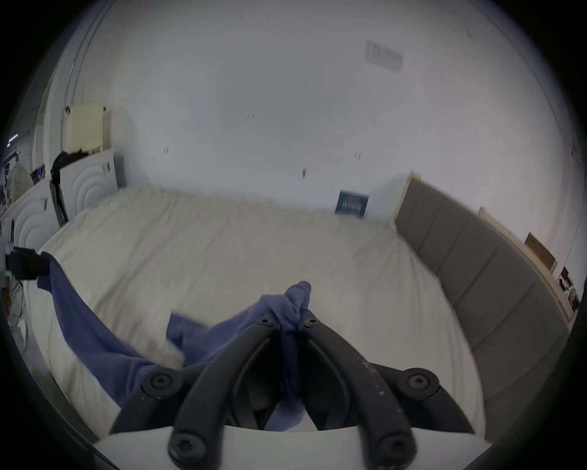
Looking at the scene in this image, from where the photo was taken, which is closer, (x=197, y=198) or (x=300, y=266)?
(x=300, y=266)

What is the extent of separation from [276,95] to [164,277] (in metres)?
0.965

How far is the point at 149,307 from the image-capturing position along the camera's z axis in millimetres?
300

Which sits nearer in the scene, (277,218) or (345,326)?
(345,326)

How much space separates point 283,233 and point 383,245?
0.434 metres

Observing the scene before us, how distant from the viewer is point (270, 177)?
96.6 cm

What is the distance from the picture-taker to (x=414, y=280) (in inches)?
19.08

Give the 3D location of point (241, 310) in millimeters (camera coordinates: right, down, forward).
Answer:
(-120, 171, 365)

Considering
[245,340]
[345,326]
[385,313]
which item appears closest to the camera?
[245,340]

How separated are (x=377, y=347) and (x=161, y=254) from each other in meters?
0.658

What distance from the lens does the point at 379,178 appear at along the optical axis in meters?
0.899

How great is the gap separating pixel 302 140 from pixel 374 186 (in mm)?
485

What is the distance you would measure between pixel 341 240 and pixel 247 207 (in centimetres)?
48.6

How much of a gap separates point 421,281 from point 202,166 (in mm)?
1273

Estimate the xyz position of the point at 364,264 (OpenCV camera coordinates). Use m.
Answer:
(0.243, 0.098, 0.561)

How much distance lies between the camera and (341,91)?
0.682 meters

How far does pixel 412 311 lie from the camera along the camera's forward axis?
0.385m

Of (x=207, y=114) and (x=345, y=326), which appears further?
(x=207, y=114)

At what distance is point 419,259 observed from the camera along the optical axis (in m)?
0.583

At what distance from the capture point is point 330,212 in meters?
0.964

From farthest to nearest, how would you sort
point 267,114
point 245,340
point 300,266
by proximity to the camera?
point 267,114 → point 300,266 → point 245,340

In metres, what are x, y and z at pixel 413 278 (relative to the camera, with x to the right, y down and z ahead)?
(0.413, 0.148, 0.494)

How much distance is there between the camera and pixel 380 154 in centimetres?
83.1
